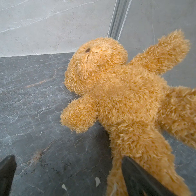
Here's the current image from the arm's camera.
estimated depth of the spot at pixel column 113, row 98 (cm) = 17.6
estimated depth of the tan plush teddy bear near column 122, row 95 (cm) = 17.5
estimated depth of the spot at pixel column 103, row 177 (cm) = 16.5
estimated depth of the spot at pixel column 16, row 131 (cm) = 17.0
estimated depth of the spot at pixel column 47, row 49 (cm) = 36.6
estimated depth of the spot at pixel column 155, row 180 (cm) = 7.8
